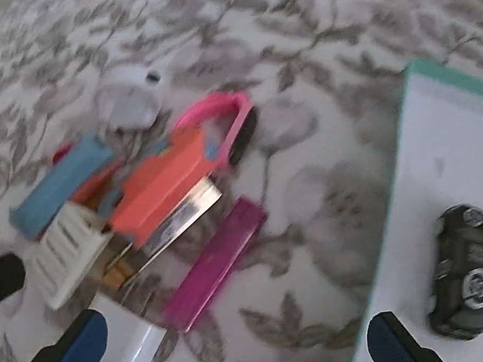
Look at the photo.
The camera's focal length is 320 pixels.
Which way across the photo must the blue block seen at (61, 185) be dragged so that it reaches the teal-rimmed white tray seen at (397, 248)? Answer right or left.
Right

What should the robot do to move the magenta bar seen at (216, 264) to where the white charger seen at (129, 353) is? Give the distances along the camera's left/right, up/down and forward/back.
43 mm to the left, then 43 mm down, then 27 mm back

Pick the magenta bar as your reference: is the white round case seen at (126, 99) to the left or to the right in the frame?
Left

